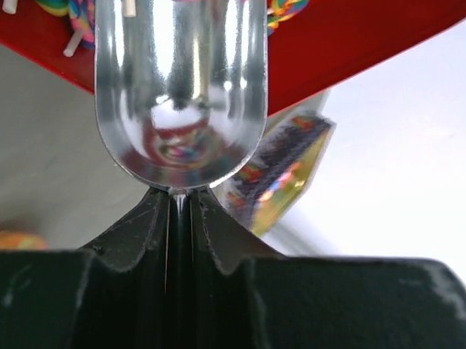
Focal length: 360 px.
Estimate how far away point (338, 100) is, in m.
0.58
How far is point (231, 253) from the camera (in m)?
0.07
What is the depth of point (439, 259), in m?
0.58
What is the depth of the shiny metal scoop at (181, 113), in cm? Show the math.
Real span ≈ 5.9 cm
Edges: (181, 0), (181, 187)
Span in pixels = 187 - 0 = 187 px
Distance = focal length * real span / span in pixels = 360 * 5.9 / 187 = 11.4 cm
